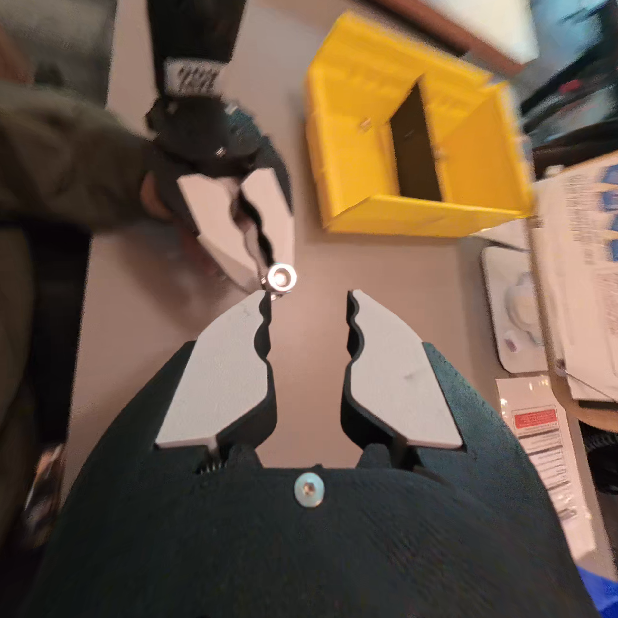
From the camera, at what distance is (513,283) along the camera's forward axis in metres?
0.481

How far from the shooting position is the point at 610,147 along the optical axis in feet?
4.729

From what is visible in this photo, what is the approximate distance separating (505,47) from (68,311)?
87.9 cm

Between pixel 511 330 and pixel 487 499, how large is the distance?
19.90 inches

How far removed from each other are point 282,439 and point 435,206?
30.6 centimetres

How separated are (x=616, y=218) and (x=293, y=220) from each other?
39.3 centimetres

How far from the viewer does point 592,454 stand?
142.5 cm

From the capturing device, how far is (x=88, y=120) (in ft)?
0.636

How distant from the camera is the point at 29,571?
217 mm

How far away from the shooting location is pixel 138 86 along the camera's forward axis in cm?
28.7

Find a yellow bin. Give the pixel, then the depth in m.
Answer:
(401, 214), 0.307 m

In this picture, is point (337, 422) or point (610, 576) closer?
point (337, 422)

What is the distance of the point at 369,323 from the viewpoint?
0.336 feet

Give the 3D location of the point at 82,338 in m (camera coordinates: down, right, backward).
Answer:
(0.026, -0.200, -0.229)

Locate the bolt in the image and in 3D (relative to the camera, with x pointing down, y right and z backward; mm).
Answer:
(280, 278), at (-18, -17, -151)

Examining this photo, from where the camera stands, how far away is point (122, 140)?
19.9 cm

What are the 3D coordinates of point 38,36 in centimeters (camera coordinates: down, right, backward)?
(-94.4, -93.6, -89.8)

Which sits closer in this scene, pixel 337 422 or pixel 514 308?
pixel 337 422

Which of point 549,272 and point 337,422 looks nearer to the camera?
point 337,422

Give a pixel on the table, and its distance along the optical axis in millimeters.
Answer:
(368, 260), 368 millimeters
